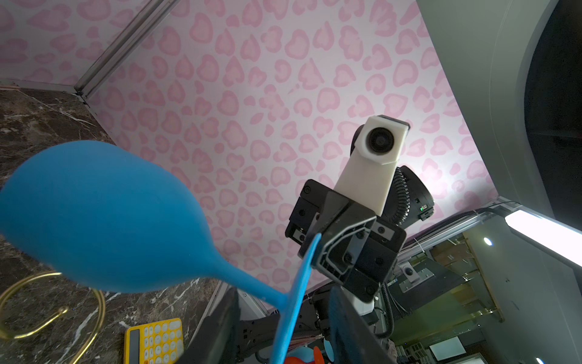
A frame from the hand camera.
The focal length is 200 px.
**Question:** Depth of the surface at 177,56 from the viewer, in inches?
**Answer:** 24.4 in

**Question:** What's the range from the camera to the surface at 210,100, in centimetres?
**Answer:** 65.2 cm

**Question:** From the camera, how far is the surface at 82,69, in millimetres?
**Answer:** 597 mm

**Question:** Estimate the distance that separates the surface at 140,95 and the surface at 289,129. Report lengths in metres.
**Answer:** 0.494 m

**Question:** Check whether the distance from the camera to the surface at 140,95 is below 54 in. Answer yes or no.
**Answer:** yes

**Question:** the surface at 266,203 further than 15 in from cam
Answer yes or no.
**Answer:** yes

